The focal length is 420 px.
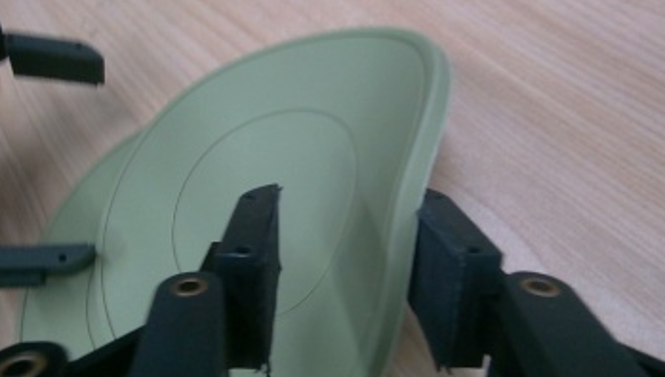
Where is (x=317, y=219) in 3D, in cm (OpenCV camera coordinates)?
(-0.5, 1.1, 14.1)

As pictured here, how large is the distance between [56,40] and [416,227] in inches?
7.39

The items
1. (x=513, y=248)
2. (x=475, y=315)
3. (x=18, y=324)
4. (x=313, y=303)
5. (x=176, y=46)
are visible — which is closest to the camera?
(x=475, y=315)

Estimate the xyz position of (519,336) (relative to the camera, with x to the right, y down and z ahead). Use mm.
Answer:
(27, 22, 63)

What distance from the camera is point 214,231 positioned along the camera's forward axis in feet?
0.521

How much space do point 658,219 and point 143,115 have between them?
0.222m

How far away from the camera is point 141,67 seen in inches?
8.94

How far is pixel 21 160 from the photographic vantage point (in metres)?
0.225

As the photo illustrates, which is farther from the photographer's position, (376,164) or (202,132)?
(202,132)

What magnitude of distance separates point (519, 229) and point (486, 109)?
0.161 ft

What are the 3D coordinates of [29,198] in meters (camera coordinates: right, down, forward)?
(-0.163, 0.006, 0.212)

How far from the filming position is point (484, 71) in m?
0.172

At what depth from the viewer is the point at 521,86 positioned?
0.543 feet

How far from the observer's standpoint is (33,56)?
0.590ft

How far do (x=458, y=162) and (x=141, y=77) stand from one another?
17.4 centimetres

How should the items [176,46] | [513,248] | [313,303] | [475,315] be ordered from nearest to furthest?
1. [475,315]
2. [313,303]
3. [513,248]
4. [176,46]

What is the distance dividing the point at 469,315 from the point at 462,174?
9.1 cm

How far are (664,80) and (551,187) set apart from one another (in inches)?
2.19

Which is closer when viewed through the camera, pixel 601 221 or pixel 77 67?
pixel 601 221

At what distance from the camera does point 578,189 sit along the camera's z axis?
0.478 feet

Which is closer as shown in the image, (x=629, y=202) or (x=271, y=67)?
(x=629, y=202)

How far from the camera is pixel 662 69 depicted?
155 millimetres

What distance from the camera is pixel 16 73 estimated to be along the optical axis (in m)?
0.187
